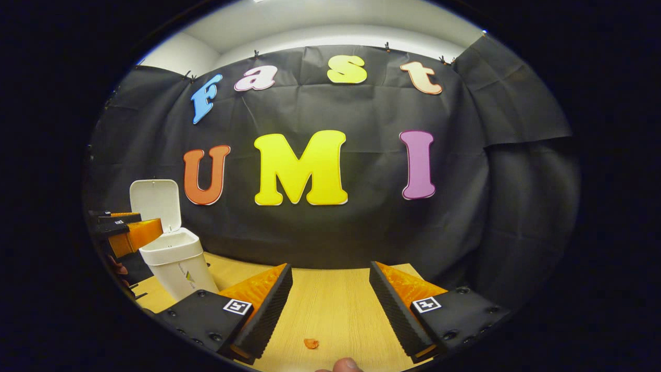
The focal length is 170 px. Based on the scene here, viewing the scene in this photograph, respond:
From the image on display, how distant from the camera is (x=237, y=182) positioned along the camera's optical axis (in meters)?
0.62

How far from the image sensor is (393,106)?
2.047 ft

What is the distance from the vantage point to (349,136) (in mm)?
618

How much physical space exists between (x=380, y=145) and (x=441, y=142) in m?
0.30

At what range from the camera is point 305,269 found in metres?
0.65

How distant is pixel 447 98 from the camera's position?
0.62 m

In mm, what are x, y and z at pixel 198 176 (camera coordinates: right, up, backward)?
(-653, 61, -631)

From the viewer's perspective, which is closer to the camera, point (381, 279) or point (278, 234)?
point (381, 279)

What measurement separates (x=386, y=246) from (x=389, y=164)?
1.245 ft

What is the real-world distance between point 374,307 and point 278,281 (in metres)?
0.48

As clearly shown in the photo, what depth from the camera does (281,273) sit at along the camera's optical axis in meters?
0.12

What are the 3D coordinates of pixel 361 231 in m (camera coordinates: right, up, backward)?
(0.119, -0.197, -0.614)

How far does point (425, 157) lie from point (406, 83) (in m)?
0.47

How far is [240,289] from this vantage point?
0.272ft

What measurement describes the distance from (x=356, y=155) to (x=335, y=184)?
14.8 cm

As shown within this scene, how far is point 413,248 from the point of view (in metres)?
0.62

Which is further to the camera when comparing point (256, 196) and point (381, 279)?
point (256, 196)

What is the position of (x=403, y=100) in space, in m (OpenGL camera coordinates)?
(0.336, 0.451, -0.624)

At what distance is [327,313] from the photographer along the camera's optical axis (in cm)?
36.3

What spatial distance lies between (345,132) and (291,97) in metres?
0.32
